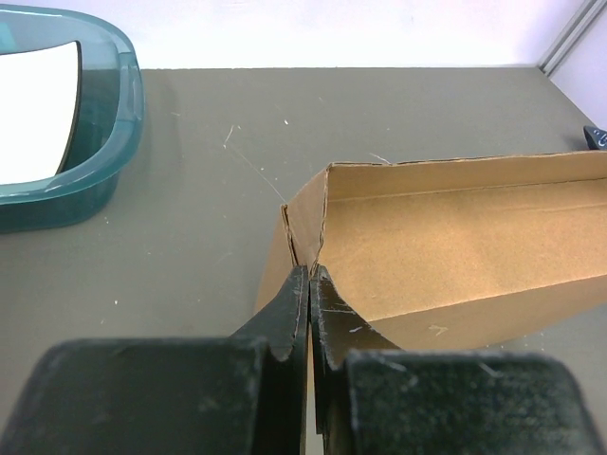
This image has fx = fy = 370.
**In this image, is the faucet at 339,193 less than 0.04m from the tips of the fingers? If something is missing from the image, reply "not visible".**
not visible

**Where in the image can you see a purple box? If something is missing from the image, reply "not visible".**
not visible

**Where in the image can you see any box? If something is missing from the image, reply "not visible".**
455,236

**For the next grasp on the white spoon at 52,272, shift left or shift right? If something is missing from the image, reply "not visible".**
not visible

